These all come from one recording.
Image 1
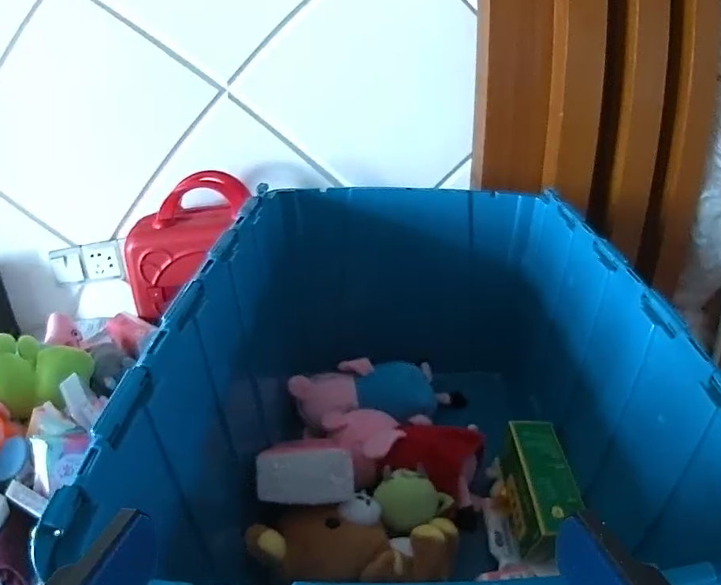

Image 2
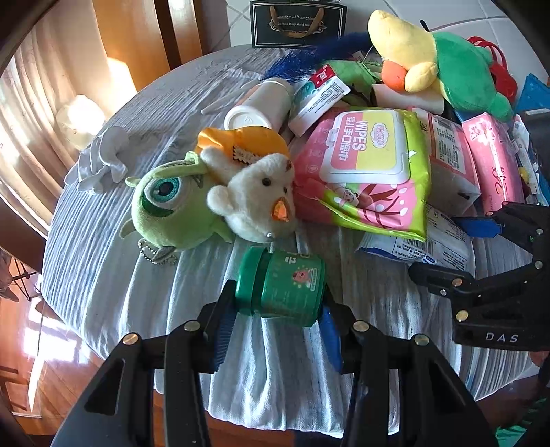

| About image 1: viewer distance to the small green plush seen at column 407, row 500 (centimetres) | 44.1 |
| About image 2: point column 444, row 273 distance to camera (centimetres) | 10.5 |
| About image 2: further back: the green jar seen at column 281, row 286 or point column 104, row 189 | point column 104, row 189 |
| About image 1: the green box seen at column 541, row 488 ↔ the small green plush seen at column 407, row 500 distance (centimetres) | 13.5 |
